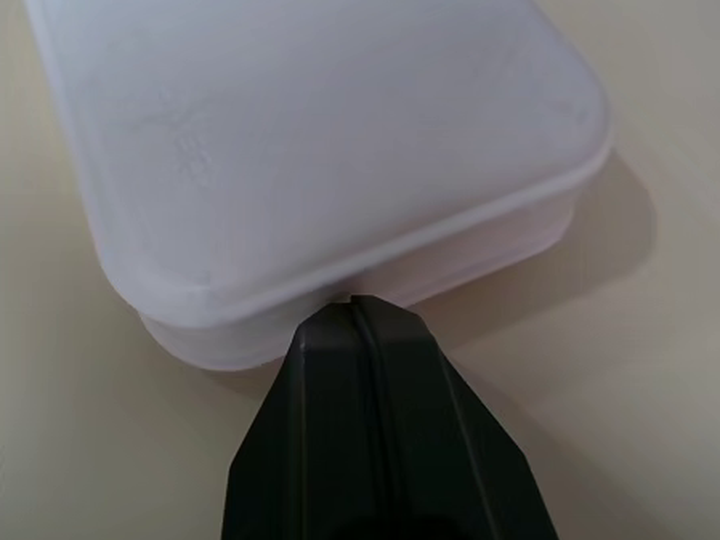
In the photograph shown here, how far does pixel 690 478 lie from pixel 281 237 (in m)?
0.073

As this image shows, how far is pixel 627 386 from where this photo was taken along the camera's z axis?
107 millimetres

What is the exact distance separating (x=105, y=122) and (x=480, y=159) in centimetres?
5.5

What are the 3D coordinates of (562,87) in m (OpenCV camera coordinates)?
(0.031, -0.028, 0.098)

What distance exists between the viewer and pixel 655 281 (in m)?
0.118

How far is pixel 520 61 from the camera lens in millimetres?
100

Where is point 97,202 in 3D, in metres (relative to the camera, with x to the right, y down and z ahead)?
(-0.037, -0.009, 0.086)

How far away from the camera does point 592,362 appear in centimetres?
10.9

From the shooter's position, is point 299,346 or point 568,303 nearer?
point 299,346

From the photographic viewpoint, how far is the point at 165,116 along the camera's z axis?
91 mm

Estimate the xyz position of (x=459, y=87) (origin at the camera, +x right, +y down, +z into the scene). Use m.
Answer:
(0.015, -0.028, 0.097)

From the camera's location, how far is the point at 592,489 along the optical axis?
0.326ft

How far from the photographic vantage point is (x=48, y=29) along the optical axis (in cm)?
9.9

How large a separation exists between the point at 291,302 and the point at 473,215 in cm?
2.8

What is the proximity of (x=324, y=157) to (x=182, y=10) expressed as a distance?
37 mm

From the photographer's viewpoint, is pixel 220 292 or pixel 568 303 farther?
pixel 568 303

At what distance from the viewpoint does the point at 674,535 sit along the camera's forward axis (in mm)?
98

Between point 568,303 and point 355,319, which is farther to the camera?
point 568,303

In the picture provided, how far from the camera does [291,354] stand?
0.236 feet

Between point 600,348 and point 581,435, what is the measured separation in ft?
0.052

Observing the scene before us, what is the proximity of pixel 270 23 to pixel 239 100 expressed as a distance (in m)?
0.017
